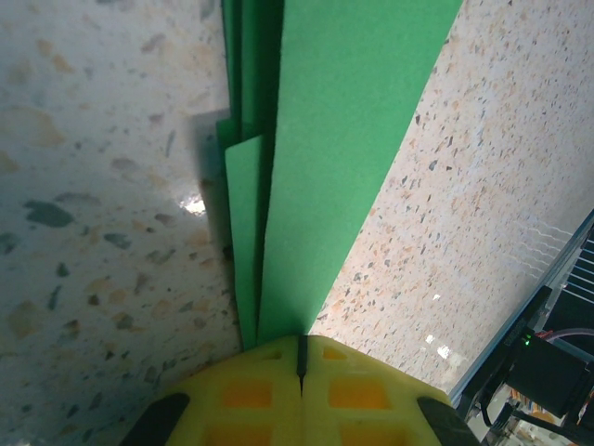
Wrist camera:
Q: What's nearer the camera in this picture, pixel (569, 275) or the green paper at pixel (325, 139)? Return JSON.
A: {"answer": "green paper at pixel (325, 139)"}
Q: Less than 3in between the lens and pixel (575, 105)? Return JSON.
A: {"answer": false}
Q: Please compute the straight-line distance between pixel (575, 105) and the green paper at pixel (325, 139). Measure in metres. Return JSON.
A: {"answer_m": 0.208}
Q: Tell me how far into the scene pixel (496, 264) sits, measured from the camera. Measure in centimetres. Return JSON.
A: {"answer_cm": 21.9}
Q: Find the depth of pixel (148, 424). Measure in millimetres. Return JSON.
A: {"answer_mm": 55}
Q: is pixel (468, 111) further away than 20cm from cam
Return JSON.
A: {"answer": false}
